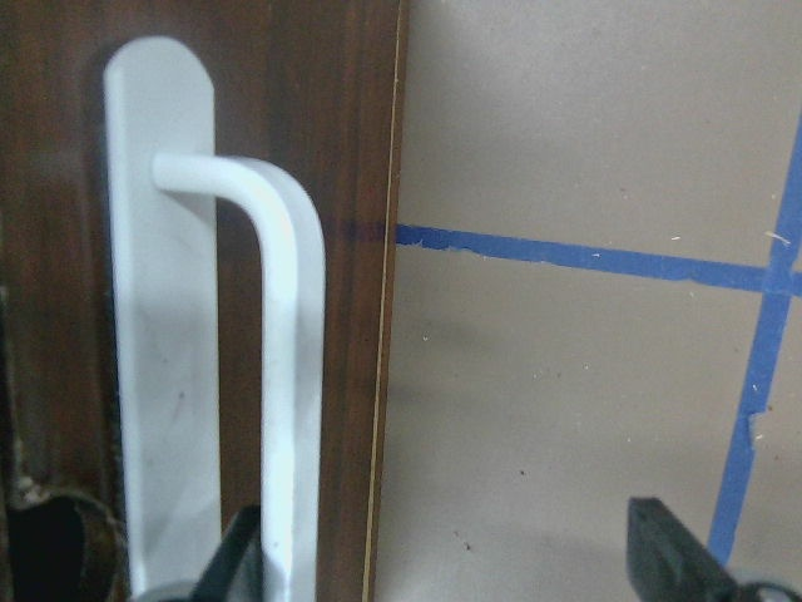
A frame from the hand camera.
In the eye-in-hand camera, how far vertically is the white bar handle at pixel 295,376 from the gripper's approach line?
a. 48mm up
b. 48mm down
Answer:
a
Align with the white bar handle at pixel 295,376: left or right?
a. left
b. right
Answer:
a
